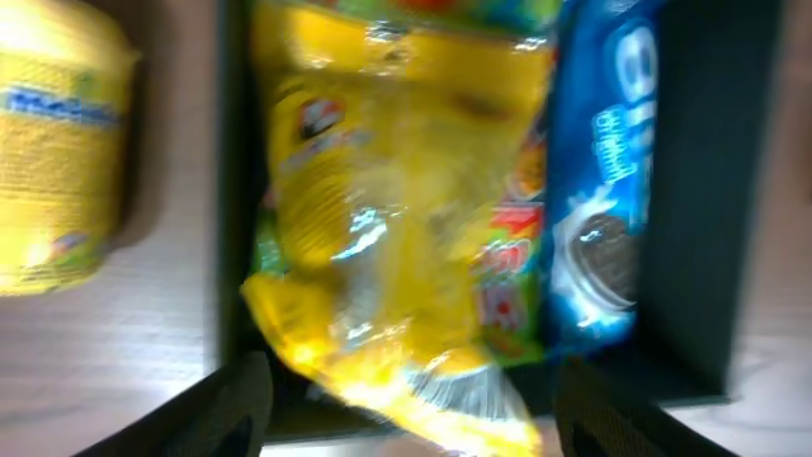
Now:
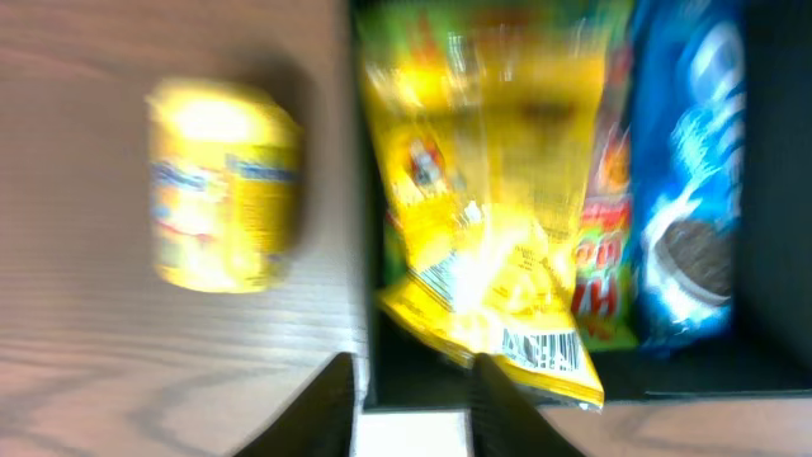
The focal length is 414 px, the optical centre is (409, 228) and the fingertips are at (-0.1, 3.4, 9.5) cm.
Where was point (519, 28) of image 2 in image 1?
[450, 2]
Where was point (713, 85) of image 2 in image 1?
[631, 87]
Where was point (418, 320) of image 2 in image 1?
[293, 329]
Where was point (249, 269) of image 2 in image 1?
[25, 253]
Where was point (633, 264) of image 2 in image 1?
[537, 273]
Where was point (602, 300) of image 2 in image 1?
[505, 311]
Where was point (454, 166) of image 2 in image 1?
[362, 143]
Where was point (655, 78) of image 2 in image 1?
[578, 71]
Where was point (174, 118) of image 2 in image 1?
out of view
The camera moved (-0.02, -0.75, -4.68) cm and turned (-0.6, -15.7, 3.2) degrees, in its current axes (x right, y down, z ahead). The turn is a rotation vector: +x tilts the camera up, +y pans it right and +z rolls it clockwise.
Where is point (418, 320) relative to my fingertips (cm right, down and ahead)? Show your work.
In image 1: (293, 329)
Lens distortion: small
Without the rotation = (293, 329) rotated by (0.6, 15.7, -3.2) degrees = (415, 324)
Shift in y = 324 − 320 = 4 px, too small to triangulate
Depth ≈ 19.4 cm
Right of the camera = (x − centre x) × depth ÷ focal length = (418 − 409) × 19.4 ÷ 414 = 0.4 cm
Down from the camera = (y − centre y) × depth ÷ focal length = (320 − 228) × 19.4 ÷ 414 = 4.3 cm
Offset = (right, down, depth) − fingertips = (0.4, 4.3, 19.4) − (-0.1, 3.4, 9.5) = (0.5, 0.9, 9.9) cm
Between the fingers? no
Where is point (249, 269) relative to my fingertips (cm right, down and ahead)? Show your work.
In image 1: (25, 253)
Lens distortion: small
Without the rotation = (25, 253) rotated by (0.6, 15.7, -3.2) degrees = (198, 259)
Shift in x = 198 − 249 = -51 px
Pixels from centre = 198 − 409 = -211 px
Depth = (focal length × move right − pixels from centre × move ahead) ÷ shift = (414 × (-0.02) − (-211) × (-4.68)) ÷ (-51) = (-8.28 − 987.48) ÷ (-51) = -995.76 ÷ (-51) = 19.5 cm
Right of the camera = (x − centre x) × depth ÷ focal length = (249 − 409) × 19.5 ÷ 414 = -7.5 cm
Down from the camera = (y − centre y) × depth ÷ focal length = (269 − 228) × 19.5 ÷ 414 = 1.9 cm
Offset = (right, down, depth) − fingertips = (-7.5, 1.9, 19.5) − (-0.1, 3.4, 9.5) = (-7.4, -1.5, 10.0) cm
Between the fingers? no
